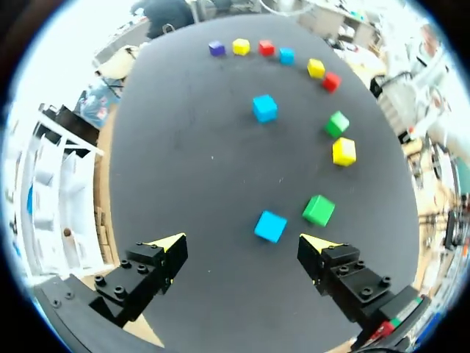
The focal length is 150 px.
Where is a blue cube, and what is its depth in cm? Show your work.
Pixel: (270, 226)
Endpoints: (258, 221), (282, 233)
Size in the image = sqrt((282 - 258)^2 + (233 - 221)^2) = 27 px
Real size ≈ 3.3 cm
Depth = focal length * real size / size in the image = 150 * 3.3 / 27 = 18.3 cm
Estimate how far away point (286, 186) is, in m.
0.221
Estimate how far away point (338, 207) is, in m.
0.208
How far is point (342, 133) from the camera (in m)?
0.236
